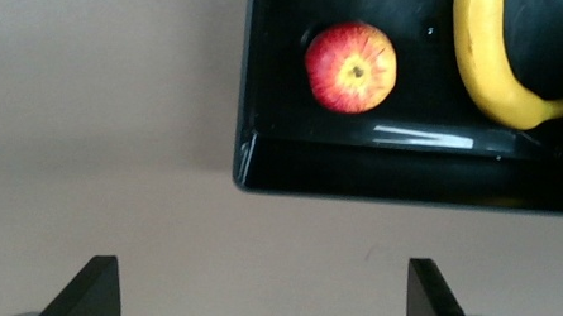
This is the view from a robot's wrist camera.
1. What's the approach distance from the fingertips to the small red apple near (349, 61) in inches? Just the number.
8.6
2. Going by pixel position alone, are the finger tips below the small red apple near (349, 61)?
yep
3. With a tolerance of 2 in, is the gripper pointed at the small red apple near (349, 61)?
nope
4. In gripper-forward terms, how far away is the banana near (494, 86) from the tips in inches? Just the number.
10.0
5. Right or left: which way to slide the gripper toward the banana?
right
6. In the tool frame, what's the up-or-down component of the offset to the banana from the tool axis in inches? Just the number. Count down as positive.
-2.0
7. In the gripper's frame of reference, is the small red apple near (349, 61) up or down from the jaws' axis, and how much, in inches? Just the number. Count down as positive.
-2.8
